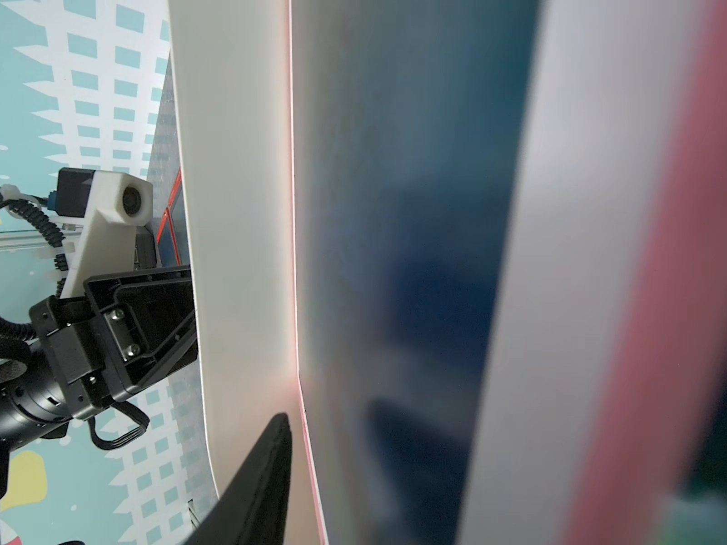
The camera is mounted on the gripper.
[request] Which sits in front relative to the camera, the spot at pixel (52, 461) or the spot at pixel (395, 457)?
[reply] The spot at pixel (395, 457).
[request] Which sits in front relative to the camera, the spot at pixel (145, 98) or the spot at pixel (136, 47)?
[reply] The spot at pixel (136, 47).
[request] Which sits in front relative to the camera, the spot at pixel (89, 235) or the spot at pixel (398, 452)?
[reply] The spot at pixel (398, 452).
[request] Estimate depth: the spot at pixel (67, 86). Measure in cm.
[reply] Approx. 42.3 cm.
